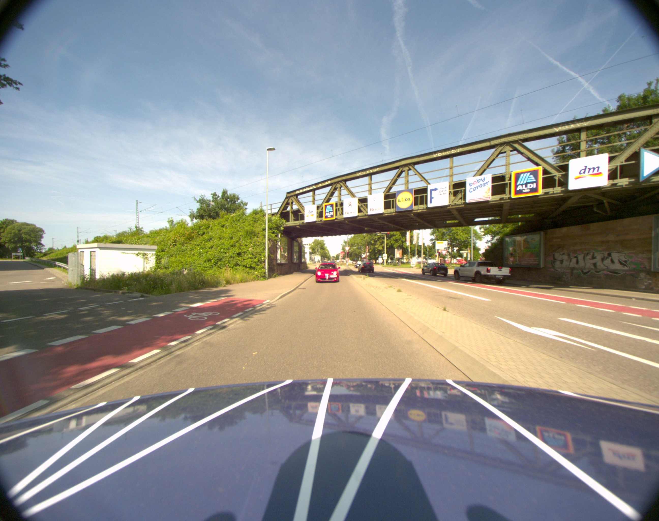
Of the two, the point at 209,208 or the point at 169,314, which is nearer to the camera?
the point at 169,314

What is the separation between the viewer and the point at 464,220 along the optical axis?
64.5ft

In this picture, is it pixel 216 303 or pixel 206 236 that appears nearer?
pixel 216 303

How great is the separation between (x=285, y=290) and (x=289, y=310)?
4.80 m

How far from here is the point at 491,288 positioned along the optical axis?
52.2 ft

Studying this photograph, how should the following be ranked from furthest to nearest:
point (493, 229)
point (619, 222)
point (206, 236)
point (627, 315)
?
point (493, 229), point (206, 236), point (619, 222), point (627, 315)

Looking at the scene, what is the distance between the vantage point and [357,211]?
729 inches

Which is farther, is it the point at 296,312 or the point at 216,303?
the point at 216,303

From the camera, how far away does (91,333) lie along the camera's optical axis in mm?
5163

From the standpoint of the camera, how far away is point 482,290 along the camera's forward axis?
48.8 feet

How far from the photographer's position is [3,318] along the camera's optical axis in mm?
6120

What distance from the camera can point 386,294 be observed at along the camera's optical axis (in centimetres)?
1046

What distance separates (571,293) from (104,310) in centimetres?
2240

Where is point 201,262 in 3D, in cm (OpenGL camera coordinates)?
(-985, 4, -1771)

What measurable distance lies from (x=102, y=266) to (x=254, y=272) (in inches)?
357

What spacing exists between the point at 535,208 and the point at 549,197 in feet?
14.6

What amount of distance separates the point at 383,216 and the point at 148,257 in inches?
673

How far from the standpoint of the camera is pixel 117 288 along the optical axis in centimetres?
1031

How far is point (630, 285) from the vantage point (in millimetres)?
12718

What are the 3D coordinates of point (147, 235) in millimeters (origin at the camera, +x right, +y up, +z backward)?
(-32425, 4911, -40990)

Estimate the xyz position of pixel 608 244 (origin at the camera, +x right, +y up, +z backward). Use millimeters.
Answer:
(16581, 1110, -13824)

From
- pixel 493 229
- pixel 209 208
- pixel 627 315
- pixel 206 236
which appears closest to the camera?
pixel 627 315

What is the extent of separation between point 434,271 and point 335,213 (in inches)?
538
